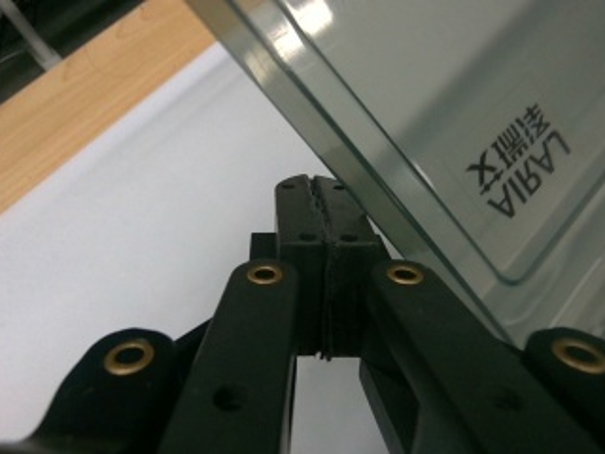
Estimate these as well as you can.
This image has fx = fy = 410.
Looking through the camera, pixel (x=80, y=316) is about 13.8 cm away.
The distance from the camera to pixel (x=125, y=398) is 5.3 cm.
From where the picture was taken, pixel (x=207, y=265) is about 14.2 cm away.
Measured from the camera, pixel (x=280, y=373) is 5.6 cm away.
From where the picture was taken, pixel (x=150, y=269) is about 14.4 cm away.
Along the camera's viewing axis, pixel (x=256, y=347) is 6.0 cm out.
The distance from the camera to pixel (x=144, y=401) is 5.2 cm.
The 3D distance between pixel (x=144, y=401) and pixel (x=207, y=265) comes to 9.1 cm.
